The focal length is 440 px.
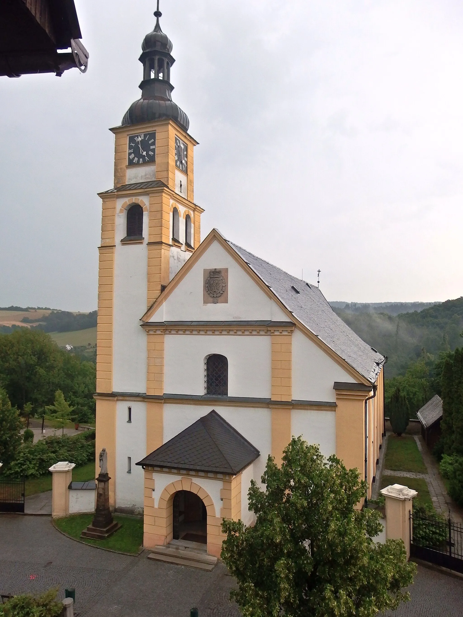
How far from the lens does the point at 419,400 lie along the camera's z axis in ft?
139

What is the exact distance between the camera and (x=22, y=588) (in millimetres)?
13641

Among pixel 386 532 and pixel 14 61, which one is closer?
pixel 14 61

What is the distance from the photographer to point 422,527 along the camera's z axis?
1505 centimetres

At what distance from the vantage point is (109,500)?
18.6 meters

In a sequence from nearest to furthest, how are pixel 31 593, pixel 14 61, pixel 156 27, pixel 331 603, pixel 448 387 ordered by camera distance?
pixel 14 61
pixel 331 603
pixel 31 593
pixel 156 27
pixel 448 387

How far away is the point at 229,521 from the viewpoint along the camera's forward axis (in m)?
10.0

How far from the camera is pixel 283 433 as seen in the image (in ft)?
55.1

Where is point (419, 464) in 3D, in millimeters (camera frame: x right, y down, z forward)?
(11490, 9510, 26984)

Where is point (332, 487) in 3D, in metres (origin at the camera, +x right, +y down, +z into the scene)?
(2.03, 3.62, 8.93)

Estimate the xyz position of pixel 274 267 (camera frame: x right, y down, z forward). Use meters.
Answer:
(2.27, -2.17, 23.58)

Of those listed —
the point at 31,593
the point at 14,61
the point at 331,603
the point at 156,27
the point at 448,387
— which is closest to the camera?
the point at 14,61

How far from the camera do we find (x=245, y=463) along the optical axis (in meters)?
15.6

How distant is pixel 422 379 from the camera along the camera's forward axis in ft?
168

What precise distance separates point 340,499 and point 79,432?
35.9m

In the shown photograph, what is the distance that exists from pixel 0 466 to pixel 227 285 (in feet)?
47.2

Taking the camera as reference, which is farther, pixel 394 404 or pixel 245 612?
pixel 394 404

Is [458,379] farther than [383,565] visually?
Yes

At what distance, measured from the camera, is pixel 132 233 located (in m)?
20.6

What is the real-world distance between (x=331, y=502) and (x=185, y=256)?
51.3 ft

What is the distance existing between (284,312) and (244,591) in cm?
1011

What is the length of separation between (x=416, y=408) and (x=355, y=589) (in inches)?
1467

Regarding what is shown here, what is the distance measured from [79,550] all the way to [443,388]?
72.8 ft
